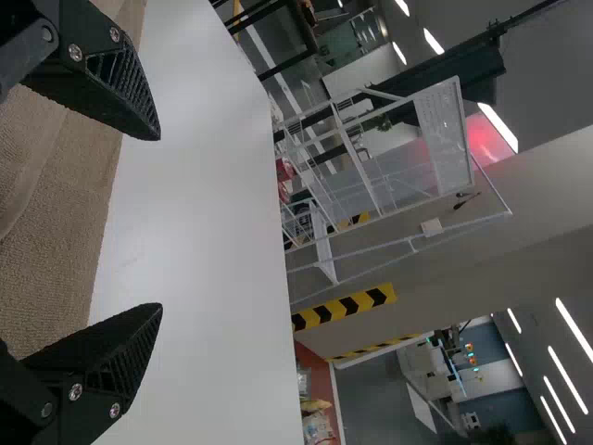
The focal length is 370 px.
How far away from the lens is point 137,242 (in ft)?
1.213

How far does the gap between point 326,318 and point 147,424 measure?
2.206 m

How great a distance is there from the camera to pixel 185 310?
0.397 meters

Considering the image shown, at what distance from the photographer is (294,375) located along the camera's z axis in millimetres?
569

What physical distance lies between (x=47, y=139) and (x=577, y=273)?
9.519 feet

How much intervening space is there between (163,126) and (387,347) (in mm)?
2858

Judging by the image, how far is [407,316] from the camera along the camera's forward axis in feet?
8.316

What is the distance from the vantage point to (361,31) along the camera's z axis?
26.245 ft

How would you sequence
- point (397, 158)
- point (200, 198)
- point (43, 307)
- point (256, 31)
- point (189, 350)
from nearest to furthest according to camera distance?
point (43, 307) < point (189, 350) < point (200, 198) < point (397, 158) < point (256, 31)

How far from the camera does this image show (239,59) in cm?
98.0

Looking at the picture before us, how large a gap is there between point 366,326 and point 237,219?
2.193 meters

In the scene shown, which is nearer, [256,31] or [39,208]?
[39,208]

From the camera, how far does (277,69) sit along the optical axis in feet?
7.218

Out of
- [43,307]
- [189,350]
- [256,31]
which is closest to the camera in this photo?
[43,307]

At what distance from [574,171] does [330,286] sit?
164.4 cm

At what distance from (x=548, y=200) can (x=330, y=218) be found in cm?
129.8

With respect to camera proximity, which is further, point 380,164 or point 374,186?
point 380,164

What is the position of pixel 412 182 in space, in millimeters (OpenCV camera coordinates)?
(785, -268, 2557)

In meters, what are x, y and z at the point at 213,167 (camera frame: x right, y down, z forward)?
(-0.141, -0.086, 0.593)

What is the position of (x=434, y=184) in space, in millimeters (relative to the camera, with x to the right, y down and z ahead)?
(933, -248, 2551)

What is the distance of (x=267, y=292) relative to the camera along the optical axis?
1.961ft

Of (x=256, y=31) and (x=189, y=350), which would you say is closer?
(x=189, y=350)

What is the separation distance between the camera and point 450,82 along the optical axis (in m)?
1.508
